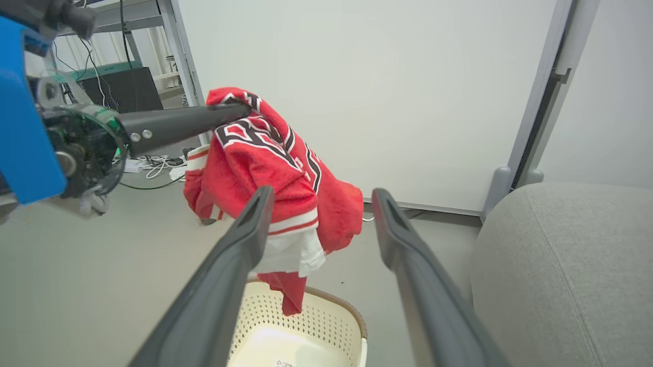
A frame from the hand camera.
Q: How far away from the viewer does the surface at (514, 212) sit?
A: About 0.412 m.
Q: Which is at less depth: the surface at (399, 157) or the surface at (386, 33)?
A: Looks like the surface at (386, 33).
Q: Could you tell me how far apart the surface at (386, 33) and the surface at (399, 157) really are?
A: Around 0.335 m.
